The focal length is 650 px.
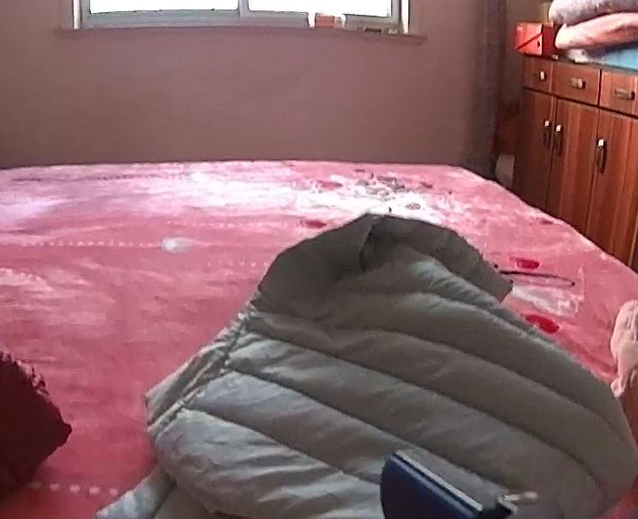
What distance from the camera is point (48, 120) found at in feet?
7.738

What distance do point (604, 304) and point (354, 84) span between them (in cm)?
181.5

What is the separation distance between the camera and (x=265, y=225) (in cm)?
114.2

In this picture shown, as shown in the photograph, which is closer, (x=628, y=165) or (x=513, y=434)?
(x=513, y=434)

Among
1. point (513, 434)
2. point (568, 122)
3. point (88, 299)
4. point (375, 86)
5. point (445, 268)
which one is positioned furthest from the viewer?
point (375, 86)

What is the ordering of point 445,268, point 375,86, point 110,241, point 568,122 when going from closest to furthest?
1. point 445,268
2. point 110,241
3. point 568,122
4. point 375,86

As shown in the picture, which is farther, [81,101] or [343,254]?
[81,101]

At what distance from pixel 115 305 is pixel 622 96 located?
5.439 feet

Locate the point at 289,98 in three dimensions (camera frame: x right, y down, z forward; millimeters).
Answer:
(-101, -625, 2512)

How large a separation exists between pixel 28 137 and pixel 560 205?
6.587 feet

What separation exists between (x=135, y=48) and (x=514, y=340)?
2224 mm

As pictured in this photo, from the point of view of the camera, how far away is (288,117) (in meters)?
2.537

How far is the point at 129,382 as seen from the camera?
650 mm

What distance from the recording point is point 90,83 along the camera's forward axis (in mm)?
2348

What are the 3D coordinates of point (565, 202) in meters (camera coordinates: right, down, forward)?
(0.871, -0.205, 2.177)

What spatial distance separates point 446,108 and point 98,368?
7.296 feet

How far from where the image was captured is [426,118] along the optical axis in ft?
8.591

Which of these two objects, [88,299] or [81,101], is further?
[81,101]

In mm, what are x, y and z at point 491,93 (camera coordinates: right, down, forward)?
(725, -671, 2562)

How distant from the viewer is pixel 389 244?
58.1cm

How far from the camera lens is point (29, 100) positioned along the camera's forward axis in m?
2.312

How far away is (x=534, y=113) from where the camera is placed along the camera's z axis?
2329 mm

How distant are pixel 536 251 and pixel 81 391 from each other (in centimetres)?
79.4
